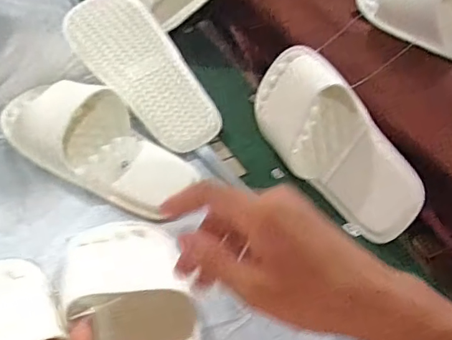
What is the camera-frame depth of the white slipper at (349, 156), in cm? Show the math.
Opposite edges: (270, 64), (401, 234)
Physical span across the view ≈ 21.2 cm
Apparent span = √((401 − 270)² + (234 − 64)²) = 215 px
Focal length ≈ 490 px
Depth = focal length × physical span / apparent span = 490 × 21.2 / 215 = 48.3 cm
